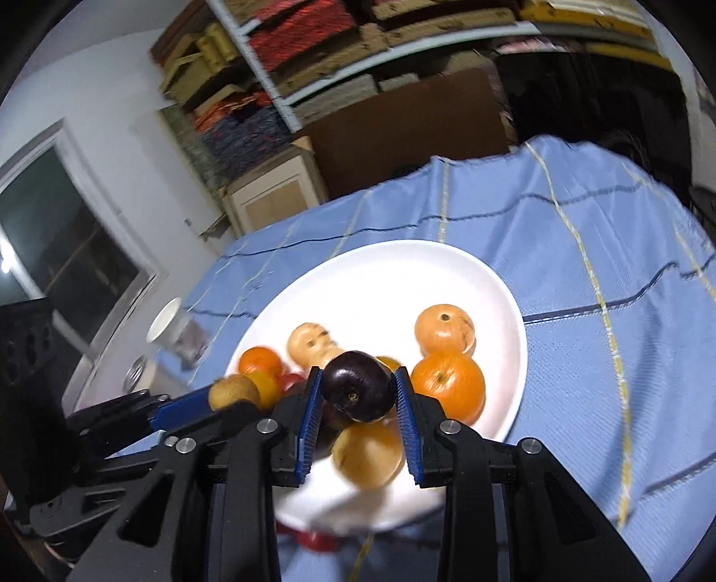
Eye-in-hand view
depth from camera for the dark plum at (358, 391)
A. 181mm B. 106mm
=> B. 106mm
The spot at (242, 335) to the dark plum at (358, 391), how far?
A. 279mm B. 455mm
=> A. 279mm
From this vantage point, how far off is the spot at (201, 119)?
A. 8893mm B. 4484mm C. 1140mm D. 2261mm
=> C. 1140mm
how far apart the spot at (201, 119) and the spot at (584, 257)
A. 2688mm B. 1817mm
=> B. 1817mm
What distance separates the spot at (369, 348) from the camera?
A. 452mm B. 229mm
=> B. 229mm
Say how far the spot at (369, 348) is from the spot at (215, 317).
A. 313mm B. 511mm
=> A. 313mm
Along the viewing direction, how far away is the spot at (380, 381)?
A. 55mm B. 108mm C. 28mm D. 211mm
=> B. 108mm
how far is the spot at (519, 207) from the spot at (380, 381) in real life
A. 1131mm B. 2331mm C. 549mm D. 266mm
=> D. 266mm
